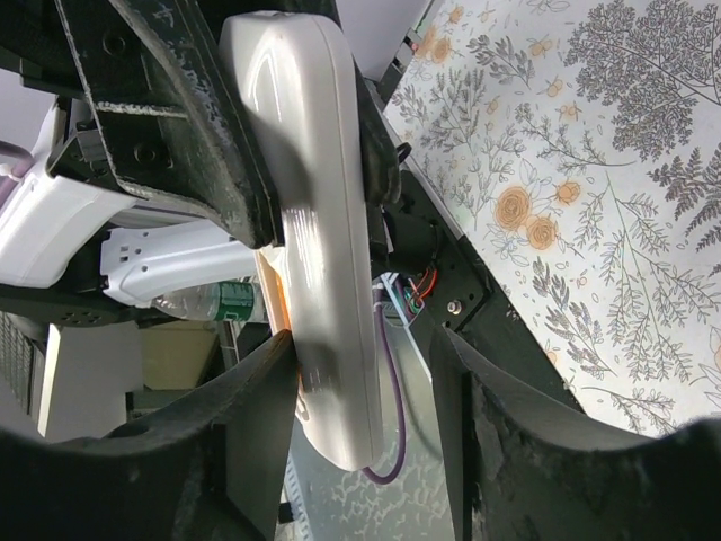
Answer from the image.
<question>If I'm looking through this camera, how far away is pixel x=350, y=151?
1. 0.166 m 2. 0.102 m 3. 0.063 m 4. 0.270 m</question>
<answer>2</answer>
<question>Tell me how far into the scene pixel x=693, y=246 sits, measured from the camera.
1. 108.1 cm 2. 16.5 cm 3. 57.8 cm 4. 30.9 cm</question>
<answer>4</answer>
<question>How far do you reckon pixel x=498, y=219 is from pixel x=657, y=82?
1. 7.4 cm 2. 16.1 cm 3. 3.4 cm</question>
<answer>2</answer>
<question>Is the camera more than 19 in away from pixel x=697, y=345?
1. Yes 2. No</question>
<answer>2</answer>
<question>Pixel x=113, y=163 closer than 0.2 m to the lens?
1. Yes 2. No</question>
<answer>1</answer>
